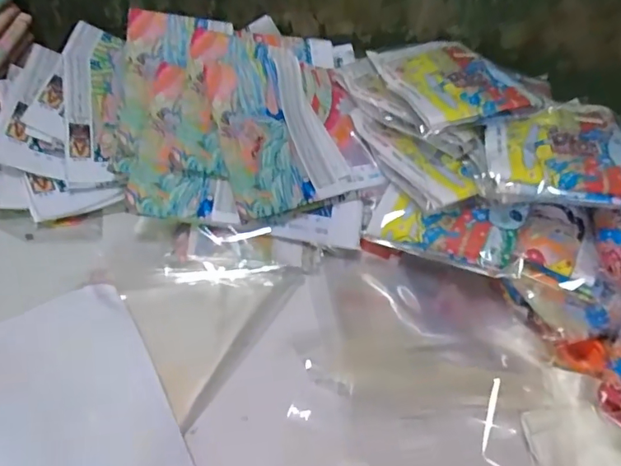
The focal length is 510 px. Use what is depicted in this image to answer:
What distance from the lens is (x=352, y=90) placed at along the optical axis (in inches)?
42.74

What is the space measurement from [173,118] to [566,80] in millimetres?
992

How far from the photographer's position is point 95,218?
1.00m

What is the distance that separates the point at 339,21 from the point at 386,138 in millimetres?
360

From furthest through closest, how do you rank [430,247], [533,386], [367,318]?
[367,318] > [430,247] > [533,386]

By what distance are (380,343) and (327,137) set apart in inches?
17.93

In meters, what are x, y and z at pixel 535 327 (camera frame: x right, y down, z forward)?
(0.372, 0.156, 0.837)

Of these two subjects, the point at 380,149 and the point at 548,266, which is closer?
the point at 548,266

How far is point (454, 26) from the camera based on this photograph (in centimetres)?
122.6

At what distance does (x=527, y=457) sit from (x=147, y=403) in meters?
0.53

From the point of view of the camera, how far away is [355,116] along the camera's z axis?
1.06m

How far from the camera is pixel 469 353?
0.92m

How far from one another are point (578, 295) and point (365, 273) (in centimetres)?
38.4

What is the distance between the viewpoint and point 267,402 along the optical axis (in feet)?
2.42

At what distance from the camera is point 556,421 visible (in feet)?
2.30

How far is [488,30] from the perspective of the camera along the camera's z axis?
4.067 feet

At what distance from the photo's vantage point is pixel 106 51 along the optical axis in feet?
3.84

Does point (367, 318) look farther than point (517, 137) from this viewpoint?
Yes

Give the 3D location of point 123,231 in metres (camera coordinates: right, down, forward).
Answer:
(-0.360, -0.002, 0.978)

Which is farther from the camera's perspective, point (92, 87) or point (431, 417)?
point (92, 87)

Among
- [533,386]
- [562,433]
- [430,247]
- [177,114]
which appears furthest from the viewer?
[177,114]

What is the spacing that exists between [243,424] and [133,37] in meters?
0.80

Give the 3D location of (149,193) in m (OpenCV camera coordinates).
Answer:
(-0.295, -0.073, 0.929)
